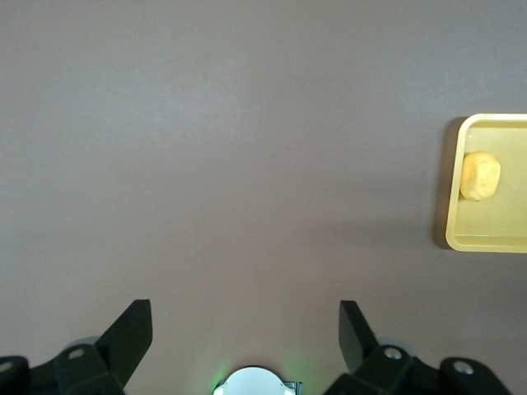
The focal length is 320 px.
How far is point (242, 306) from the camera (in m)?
0.692
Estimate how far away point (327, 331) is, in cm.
69.0
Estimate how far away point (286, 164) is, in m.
0.633
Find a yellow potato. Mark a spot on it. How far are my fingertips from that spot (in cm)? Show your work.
Where the fingertips would meet: at (246, 321), depth ≈ 16.4 cm
Yellow potato: at (482, 168), depth ≈ 59.3 cm
Ahead = object depth − fingertip depth = 59.3 − 16.4 = 42.9 cm
Right of the fingertips ≈ 41.5 cm
Down from the fingertips ≈ -12.4 cm
Straight-line distance = √(ahead² + right² + down²) = √(42.9² + 41.5² + (-12.4)²) = 61.0 cm
